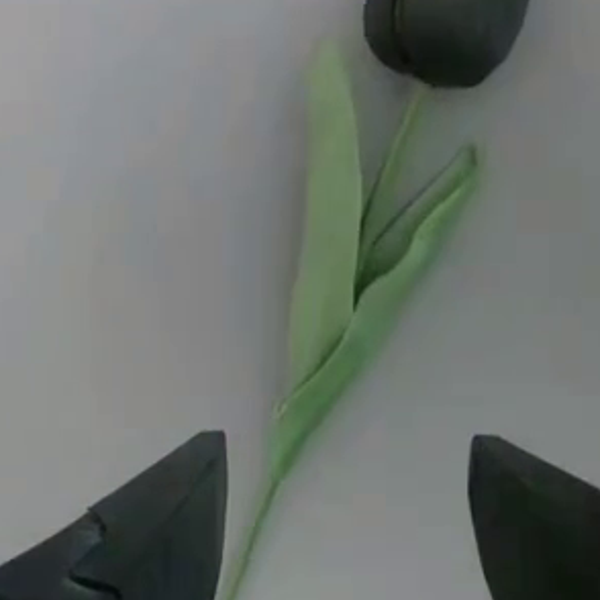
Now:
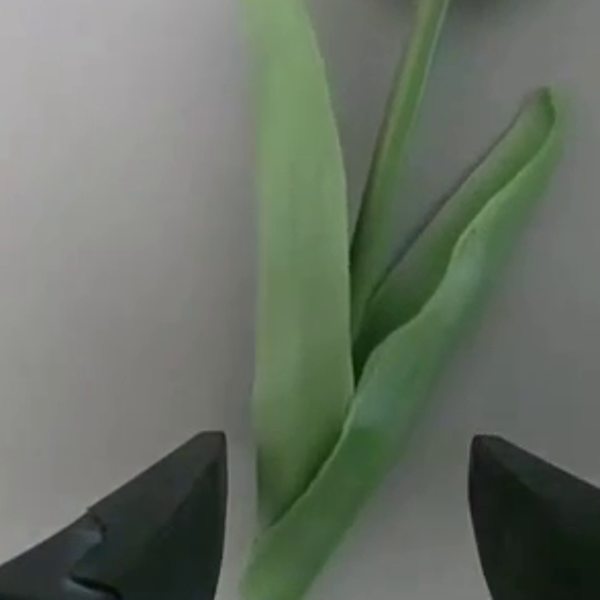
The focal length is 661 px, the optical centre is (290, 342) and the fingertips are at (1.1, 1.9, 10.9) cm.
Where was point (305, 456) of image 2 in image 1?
[319, 351]
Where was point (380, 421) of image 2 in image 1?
[364, 336]
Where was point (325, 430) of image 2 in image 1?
[333, 337]
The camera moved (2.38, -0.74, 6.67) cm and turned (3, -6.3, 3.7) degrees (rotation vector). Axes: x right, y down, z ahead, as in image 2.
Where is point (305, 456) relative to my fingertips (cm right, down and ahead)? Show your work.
Same point in image 1: (319, 351)
Lens distortion: small
With the camera's turn undone = (319, 351) rotated by (-3, 6.3, -3.7) degrees = (394, 382)
Parallax in x = 394 − 305 = 89 px
Pixels from centre = 394 − 290 = 104 px
Depth = (focal length × move right − pixels from centre × move ahead) / parallax = (661 × 2.38 − 104 × 6.67) / 89 = (1573.18 − 693.68) / 89 = 879.5 / 89 = 9.9 cm
Right of the camera = (x − centre x) × depth / focal length = (305 − 290) × 9.9 / 661 = 0.2 cm
Down from the camera = (y − centre y) × depth / focal length = (456 − 342) × 9.9 / 661 = 1.7 cm
From the fingertips = (right, down, depth) − fingertips = (0.2, 1.7, 9.9) − (1.1, 1.9, 10.9) = (-0.9, -0.2, -1.0) cm
Would closing now pinch that exact spot? yes
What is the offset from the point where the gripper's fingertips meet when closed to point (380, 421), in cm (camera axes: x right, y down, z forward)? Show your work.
Same point in image 1: (364, 336)
Lens distortion: small
With the camera's turn undone = (364, 336) rotated by (-3, 6.3, -3.7) degrees = (439, 364)
Parallax in x = 439 − 380 = 59 px
Pixels from centre = 439 − 290 = 149 px
Depth = (focal length × move right − pixels from centre × move ahead) / parallax = (661 × 2.38 − 149 × 6.67) / 59 = (1573.18 − 993.83) / 59 = 579.35 / 59 = 9.8 cm
Right of the camera = (x − centre x) × depth / focal length = (380 − 290) × 9.8 / 661 = 1.3 cm
Down from the camera = (y − centre y) × depth / focal length = (421 − 342) × 9.8 / 661 = 1.2 cm
From the fingertips = (right, down, depth) − fingertips = (1.3, 1.2, 9.8) − (1.1, 1.9, 10.9) = (0.2, -0.7, -1.1) cm
Would closing now pinch that exact spot? maybe
